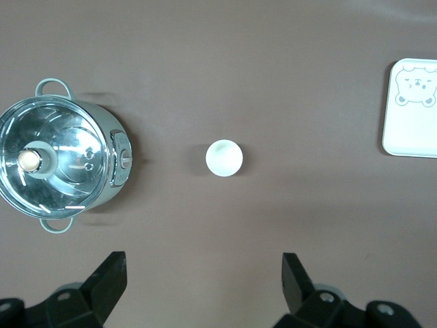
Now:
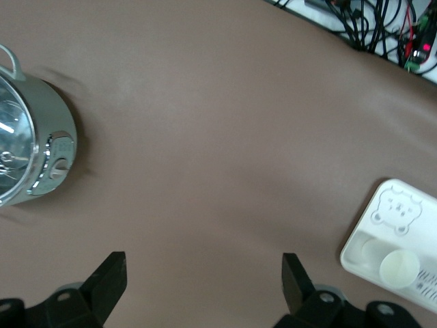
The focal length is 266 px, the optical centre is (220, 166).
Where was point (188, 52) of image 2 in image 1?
[185, 32]
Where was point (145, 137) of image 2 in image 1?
[179, 113]
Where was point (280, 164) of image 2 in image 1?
[297, 89]
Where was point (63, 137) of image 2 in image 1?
[119, 133]
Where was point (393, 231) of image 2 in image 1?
[422, 105]
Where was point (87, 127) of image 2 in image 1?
[131, 125]
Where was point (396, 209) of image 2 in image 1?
[416, 85]
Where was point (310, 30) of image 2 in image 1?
out of view
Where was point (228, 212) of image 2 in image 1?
[270, 148]
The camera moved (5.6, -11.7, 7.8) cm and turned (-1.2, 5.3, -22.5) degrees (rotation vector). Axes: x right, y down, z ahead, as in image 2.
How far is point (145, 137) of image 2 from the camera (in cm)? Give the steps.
Same point in image 1: (179, 113)
Lens distortion: small
With the camera's turn undone = (179, 113) rotated by (1.2, -5.3, 22.5) degrees = (179, 90)
Disparity in y = 90 − 137 = -47 px
Pixels from centre = 90 − 166 = -76 px
Depth = (focal length × move down − pixels from centre × move ahead) ÷ disparity = (266 × (-11.7) − (-76) × 7.8) ÷ (-47) = (-3112.2 − (-592.8)) ÷ (-47) = -2519.4 ÷ (-47) = 53.6 cm
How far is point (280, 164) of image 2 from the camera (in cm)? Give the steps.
Same point in image 1: (297, 89)
Lens distortion: small
With the camera's turn undone = (297, 89) rotated by (1.2, -5.3, 22.5) degrees = (296, 115)
Disparity in y = 115 − 164 = -49 px
Pixels from centre = 115 − 166 = -51 px
Depth = (focal length × move down − pixels from centre × move ahead) ÷ disparity = (266 × (-11.7) − (-51) × 7.8) ÷ (-49) = (-3112.2 − (-397.8)) ÷ (-49) = -2714.4 ÷ (-49) = 55.4 cm
